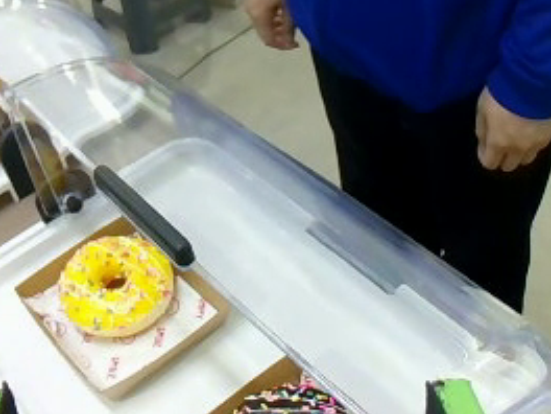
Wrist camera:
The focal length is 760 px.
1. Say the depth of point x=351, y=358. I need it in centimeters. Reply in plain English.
The camera sees point x=351, y=358 at a depth of 43.4 centimeters.
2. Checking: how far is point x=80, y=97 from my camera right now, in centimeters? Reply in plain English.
The camera is separated from point x=80, y=97 by 60.0 centimeters.
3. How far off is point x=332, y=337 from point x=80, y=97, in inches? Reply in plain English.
The segment joining point x=80, y=97 and point x=332, y=337 has a length of 11.8 inches.
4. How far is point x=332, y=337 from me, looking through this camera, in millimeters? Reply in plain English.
The z-distance from the camera to point x=332, y=337 is 445 millimeters.
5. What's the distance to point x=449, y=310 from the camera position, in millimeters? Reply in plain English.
Seen from the camera, point x=449, y=310 lies at a depth of 435 millimeters.
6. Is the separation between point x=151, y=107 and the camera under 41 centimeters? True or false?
false
